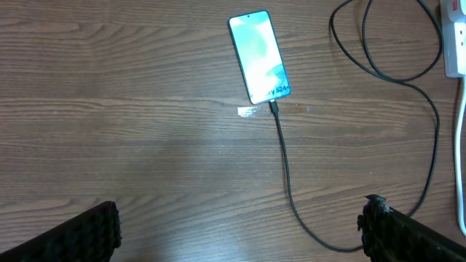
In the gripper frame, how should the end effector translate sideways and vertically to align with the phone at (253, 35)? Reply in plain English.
The alignment correction needed for the phone at (253, 35) in the tool frame is 0.034 meters right and 0.041 meters up.
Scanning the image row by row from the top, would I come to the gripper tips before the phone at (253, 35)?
No.
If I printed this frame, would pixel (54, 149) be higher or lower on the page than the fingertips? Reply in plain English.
Pixel (54, 149) is higher in the frame.
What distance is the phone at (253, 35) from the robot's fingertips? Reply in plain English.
The phone at (253, 35) sits 0.379 meters from the gripper's fingertips.
